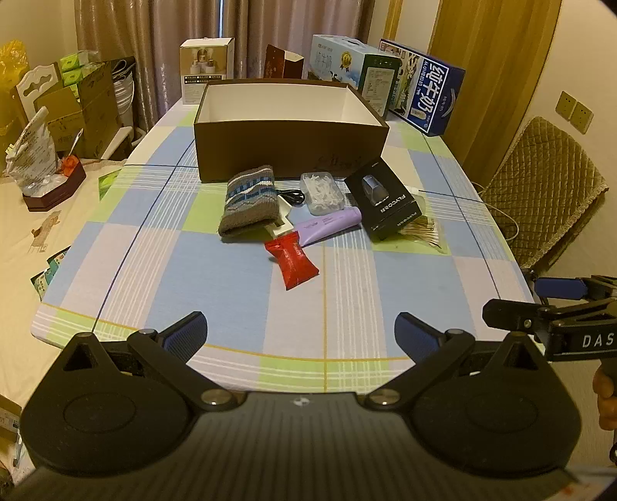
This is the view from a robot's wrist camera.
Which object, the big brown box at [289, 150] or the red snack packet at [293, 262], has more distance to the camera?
the big brown box
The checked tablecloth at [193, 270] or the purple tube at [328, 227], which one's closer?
the checked tablecloth
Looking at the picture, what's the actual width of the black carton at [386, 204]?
8.1 centimeters
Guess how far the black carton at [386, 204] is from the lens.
41.7 centimeters
